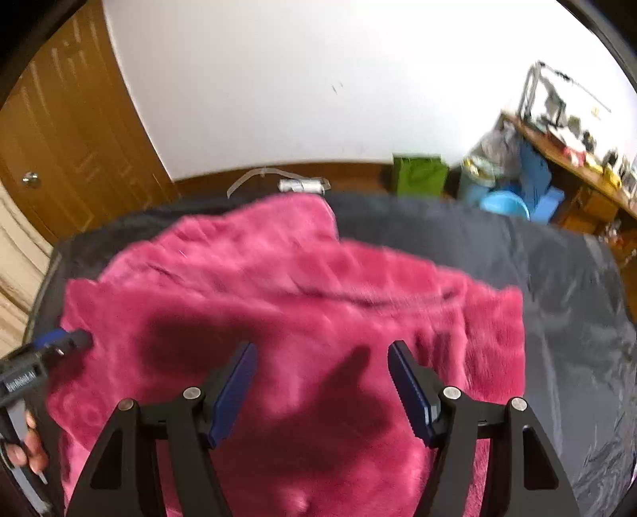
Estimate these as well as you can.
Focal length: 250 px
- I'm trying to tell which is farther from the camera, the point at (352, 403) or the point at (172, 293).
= point at (172, 293)
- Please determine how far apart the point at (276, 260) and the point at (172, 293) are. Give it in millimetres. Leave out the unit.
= 76
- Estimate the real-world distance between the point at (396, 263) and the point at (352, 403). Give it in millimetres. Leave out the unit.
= 93
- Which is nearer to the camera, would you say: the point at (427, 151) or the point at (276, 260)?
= point at (276, 260)
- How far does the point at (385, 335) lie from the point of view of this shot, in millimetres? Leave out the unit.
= 134
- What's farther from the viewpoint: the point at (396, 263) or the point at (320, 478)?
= point at (396, 263)
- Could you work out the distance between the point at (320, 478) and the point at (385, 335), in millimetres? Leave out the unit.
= 88
